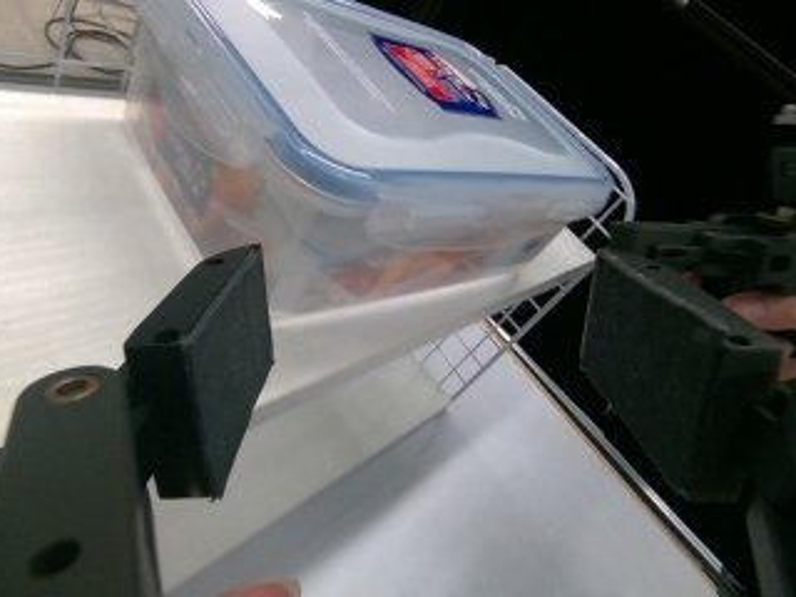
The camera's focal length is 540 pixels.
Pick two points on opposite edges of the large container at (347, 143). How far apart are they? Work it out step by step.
Actual size ~ 19.6 cm
Edge pixels: (145, 156), (590, 156)
Apparent size = 590 - 145 = 445 px
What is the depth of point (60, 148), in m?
0.190
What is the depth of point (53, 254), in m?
0.159
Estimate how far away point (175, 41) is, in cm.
16.1
